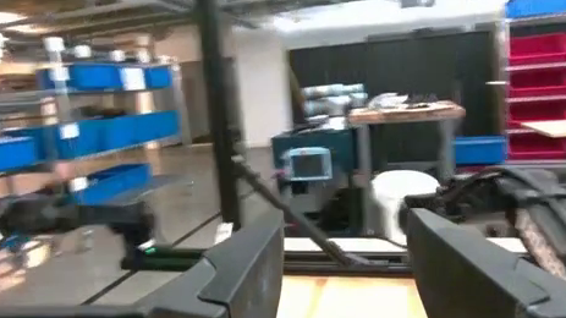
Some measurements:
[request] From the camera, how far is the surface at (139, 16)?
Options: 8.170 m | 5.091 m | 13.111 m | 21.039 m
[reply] 5.091 m
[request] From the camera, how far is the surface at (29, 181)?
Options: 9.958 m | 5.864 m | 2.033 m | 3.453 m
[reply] 3.453 m
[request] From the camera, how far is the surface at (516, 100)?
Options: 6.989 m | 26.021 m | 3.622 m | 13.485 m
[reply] 3.622 m
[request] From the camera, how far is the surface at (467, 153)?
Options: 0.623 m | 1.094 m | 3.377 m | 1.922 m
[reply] 3.377 m
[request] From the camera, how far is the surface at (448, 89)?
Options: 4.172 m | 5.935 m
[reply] 4.172 m
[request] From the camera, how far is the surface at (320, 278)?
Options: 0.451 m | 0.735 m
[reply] 0.735 m
